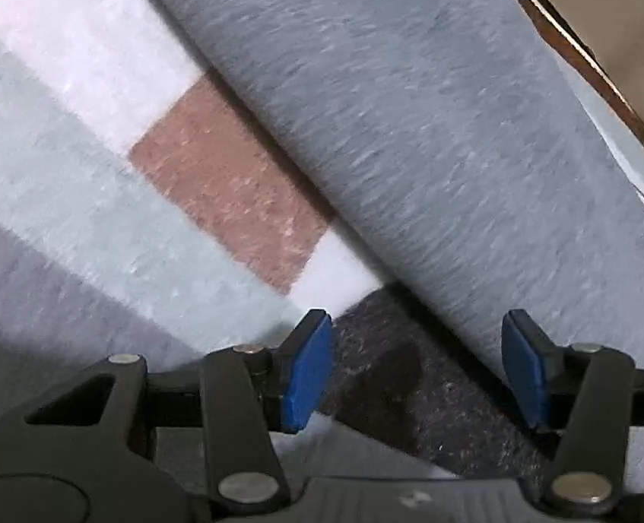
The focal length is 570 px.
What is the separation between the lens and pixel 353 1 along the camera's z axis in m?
0.199

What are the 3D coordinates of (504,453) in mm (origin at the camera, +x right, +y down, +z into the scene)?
(73, 82, 220)

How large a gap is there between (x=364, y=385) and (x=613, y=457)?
134 millimetres

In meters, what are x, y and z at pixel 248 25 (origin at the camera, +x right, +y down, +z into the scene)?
(-0.027, -0.080, 0.184)

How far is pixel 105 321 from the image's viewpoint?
15.2 cm

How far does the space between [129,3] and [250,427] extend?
0.510ft

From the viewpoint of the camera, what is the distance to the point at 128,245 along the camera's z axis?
0.533 feet

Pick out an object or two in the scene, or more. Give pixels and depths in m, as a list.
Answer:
- rug (25, 40): 0.153 m

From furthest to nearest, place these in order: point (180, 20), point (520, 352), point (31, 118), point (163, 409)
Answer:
1. point (180, 20)
2. point (31, 118)
3. point (520, 352)
4. point (163, 409)

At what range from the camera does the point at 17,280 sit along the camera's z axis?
13.9 cm

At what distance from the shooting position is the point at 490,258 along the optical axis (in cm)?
20.7

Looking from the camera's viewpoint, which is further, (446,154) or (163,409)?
(446,154)

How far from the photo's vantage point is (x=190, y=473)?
0.149 metres

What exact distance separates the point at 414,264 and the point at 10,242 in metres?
0.133

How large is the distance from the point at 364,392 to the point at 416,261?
0.163 feet

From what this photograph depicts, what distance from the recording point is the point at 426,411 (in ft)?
0.676

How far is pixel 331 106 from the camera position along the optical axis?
7.52 inches
